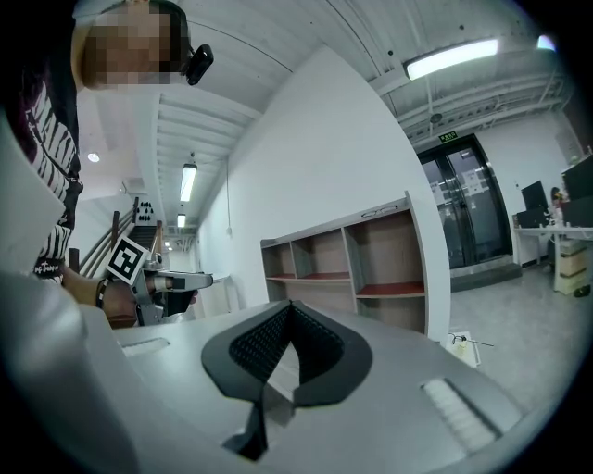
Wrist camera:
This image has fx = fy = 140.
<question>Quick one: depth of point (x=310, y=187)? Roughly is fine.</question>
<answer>79 cm</answer>
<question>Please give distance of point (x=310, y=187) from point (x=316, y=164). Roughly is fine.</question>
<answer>14 cm</answer>
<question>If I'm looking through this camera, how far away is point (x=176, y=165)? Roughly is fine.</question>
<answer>179 cm</answer>
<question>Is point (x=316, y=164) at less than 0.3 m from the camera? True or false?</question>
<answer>false</answer>
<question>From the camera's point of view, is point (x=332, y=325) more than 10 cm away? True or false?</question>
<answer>false</answer>
